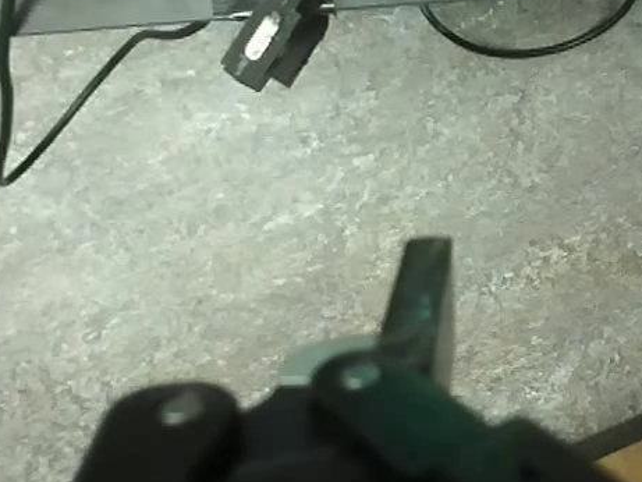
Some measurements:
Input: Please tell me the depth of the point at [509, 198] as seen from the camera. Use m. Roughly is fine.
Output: 1.2
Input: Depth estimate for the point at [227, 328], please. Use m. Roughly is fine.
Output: 1.3
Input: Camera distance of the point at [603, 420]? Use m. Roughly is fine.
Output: 1.3
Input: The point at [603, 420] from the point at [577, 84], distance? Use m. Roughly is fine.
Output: 0.4
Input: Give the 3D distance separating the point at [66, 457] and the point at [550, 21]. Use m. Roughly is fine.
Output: 0.8
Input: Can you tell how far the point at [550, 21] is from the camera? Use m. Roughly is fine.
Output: 1.2
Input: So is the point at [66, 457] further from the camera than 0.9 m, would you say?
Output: Yep.
